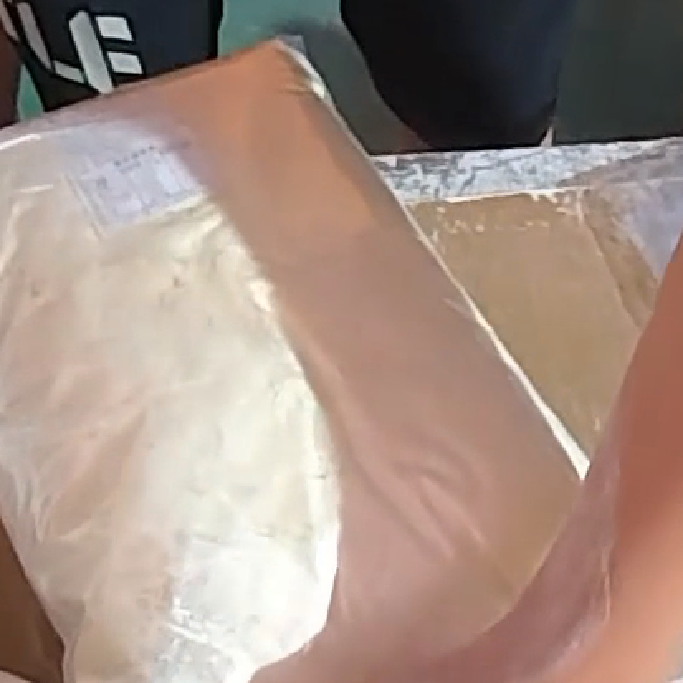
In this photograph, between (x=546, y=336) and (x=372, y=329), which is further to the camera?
(x=546, y=336)

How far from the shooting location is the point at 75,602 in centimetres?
30.6

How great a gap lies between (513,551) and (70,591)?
0.145m

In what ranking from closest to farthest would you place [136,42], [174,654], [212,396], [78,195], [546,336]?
1. [174,654]
2. [212,396]
3. [78,195]
4. [546,336]
5. [136,42]

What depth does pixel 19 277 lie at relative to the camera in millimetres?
346

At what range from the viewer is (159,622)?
0.283 metres

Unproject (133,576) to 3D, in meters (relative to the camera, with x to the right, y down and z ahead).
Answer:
(-0.064, 0.073, 0.292)

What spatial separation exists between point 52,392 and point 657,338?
0.195 meters

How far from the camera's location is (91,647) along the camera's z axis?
0.294 meters

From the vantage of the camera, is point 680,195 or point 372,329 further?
point 680,195

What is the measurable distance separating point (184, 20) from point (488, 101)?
0.627 feet

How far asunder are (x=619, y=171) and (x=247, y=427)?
0.247 meters

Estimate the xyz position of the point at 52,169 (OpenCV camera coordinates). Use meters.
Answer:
(-0.105, -0.062, 0.361)

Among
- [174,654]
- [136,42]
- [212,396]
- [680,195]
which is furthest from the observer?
[136,42]

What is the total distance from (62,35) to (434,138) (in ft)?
0.762

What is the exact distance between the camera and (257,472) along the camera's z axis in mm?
302

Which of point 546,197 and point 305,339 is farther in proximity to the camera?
point 546,197

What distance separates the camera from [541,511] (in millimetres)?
309

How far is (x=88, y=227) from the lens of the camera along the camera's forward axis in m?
0.347

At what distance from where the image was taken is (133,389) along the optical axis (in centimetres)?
31.6

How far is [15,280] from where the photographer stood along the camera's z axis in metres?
0.346

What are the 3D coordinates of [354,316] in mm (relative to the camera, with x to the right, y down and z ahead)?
(5, -8, 337)

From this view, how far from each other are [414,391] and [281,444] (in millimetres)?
51
